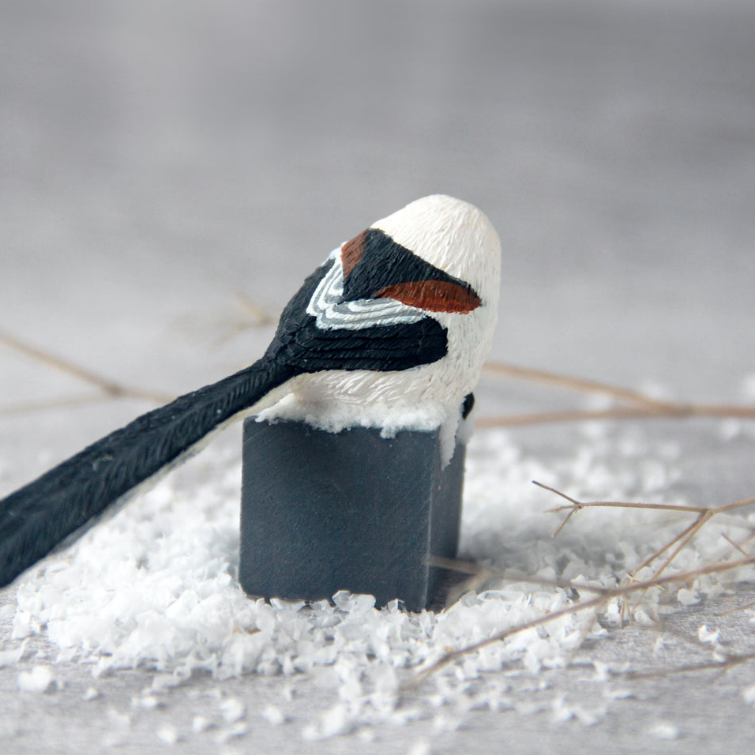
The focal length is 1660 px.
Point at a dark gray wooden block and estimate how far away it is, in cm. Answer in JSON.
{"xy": [346, 512], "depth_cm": 23.0}
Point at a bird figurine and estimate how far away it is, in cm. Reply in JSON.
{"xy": [312, 373], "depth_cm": 22.8}
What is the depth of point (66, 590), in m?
0.241
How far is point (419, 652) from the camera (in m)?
0.222
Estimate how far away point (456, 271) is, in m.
0.231
